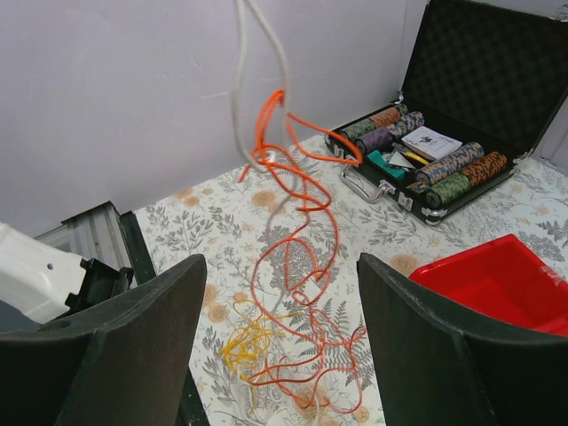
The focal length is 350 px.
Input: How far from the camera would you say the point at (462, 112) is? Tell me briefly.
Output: Estimated at 67.9 cm.
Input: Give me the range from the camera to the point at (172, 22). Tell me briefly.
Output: It's 56.5 cm away.
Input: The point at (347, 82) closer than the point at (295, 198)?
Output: no
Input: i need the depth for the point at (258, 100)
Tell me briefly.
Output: It's 72.1 cm away.
